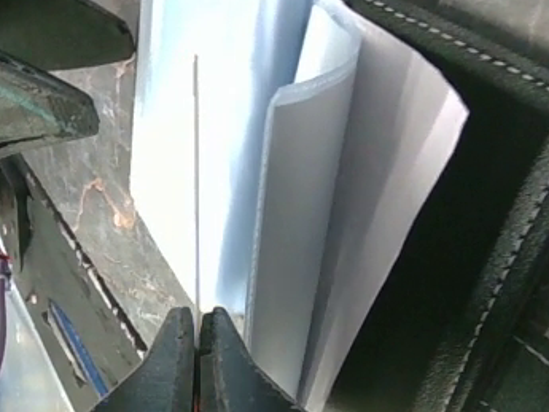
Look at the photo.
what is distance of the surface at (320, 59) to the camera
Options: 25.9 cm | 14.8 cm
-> 14.8 cm
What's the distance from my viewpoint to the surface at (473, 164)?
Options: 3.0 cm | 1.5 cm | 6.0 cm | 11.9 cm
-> 11.9 cm
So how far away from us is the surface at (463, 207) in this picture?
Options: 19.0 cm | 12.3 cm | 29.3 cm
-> 12.3 cm
